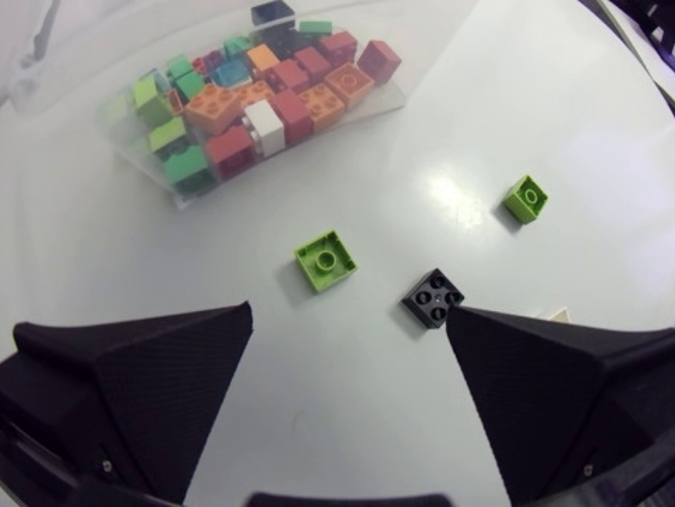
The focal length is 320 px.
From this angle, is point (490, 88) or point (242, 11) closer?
point (242, 11)

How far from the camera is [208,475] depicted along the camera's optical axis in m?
0.186

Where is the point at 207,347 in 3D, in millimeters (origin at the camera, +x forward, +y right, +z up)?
(79, -35, -26)

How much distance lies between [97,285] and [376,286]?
22.8 cm

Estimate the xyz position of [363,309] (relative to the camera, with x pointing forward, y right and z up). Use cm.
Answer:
(22.8, 1.9, -4.0)

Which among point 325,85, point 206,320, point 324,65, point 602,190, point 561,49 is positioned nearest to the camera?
point 206,320

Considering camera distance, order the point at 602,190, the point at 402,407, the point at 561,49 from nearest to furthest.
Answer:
the point at 402,407 < the point at 602,190 < the point at 561,49

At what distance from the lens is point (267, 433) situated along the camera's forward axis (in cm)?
20.1

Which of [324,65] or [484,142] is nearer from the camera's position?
[324,65]

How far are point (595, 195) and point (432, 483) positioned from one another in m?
0.349

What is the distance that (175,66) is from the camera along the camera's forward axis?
0.109m

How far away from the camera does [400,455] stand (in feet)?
0.671

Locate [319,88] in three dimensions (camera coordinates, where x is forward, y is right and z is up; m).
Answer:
(0.188, -0.012, 0.108)

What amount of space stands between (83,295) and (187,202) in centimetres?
12.6

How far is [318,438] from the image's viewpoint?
203 millimetres

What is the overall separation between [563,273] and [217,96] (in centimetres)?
31.9

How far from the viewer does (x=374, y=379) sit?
217 millimetres

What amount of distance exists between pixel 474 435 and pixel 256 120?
0.941 ft

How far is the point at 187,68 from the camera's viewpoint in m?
0.114

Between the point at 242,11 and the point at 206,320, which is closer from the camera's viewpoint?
the point at 206,320

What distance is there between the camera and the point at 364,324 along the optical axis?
0.741ft

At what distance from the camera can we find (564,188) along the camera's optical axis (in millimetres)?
276

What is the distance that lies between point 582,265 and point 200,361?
34.0 centimetres
